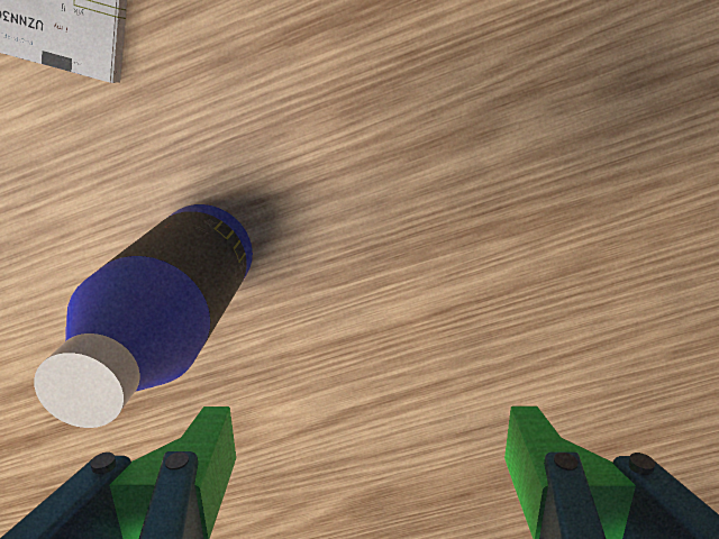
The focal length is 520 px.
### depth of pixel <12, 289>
319 mm

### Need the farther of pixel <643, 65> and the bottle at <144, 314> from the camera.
pixel <643, 65>

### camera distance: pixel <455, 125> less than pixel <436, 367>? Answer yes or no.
yes

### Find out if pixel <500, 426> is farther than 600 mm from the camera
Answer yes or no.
no

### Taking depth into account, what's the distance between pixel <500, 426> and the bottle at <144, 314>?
245 mm

